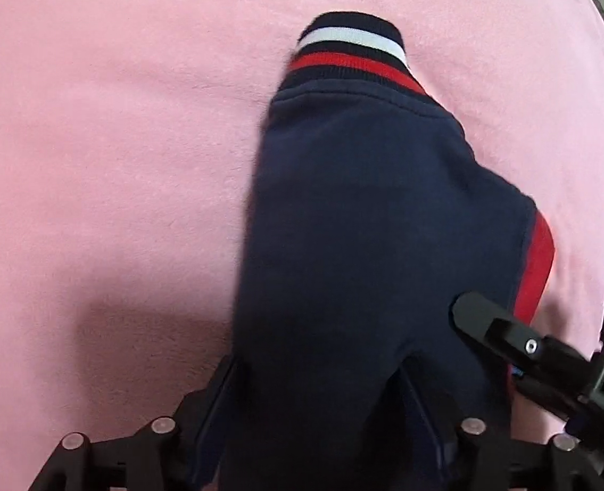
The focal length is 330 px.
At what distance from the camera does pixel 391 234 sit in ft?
0.405

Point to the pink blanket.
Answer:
(63, 150)

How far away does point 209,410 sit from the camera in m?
0.085

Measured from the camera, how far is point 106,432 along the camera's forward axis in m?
0.115

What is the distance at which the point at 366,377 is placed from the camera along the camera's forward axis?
113mm

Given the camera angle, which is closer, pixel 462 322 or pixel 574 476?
pixel 574 476

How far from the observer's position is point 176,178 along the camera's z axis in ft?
0.449

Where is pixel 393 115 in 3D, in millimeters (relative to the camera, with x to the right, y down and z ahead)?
(39, -58, 133)

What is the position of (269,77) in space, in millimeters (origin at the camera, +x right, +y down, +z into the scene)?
(-18, -89, 156)

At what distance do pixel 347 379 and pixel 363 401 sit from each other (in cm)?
1.1

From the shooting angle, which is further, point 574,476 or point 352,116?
point 352,116

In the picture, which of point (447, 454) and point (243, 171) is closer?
point (447, 454)

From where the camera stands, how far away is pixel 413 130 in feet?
0.440

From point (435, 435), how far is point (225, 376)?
72mm

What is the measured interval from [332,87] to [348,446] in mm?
144

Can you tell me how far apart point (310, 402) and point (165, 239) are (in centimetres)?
9.0

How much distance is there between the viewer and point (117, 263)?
4.95 inches

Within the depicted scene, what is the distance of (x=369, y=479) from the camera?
4.14 inches
